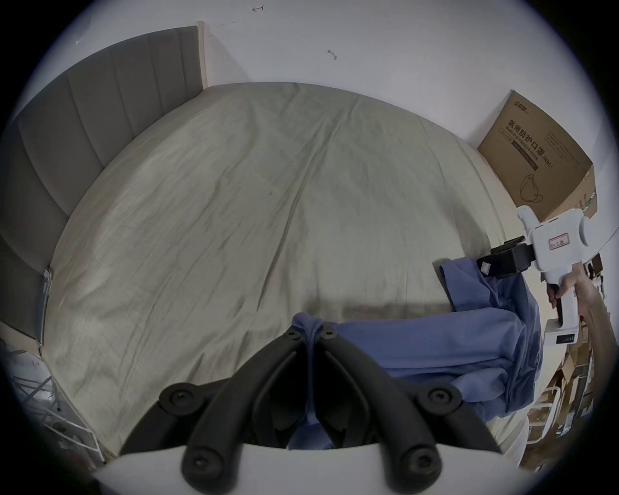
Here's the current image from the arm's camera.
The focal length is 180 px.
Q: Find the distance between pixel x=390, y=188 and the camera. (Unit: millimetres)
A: 270
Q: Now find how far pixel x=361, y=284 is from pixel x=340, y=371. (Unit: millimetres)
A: 129
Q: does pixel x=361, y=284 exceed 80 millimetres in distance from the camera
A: yes
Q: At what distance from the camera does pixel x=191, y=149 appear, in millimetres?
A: 268
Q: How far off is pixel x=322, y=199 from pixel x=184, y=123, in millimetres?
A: 444
